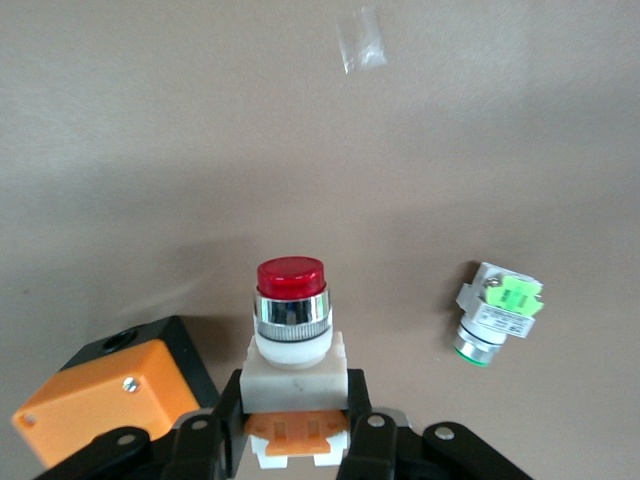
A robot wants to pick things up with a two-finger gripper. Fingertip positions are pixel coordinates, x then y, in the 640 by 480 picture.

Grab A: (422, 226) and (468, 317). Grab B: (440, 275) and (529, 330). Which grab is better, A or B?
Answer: B

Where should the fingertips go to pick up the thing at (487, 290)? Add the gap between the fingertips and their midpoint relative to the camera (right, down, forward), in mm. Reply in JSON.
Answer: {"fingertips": [[430, 295], [544, 310]], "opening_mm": 80, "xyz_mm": [109, 39, 255]}

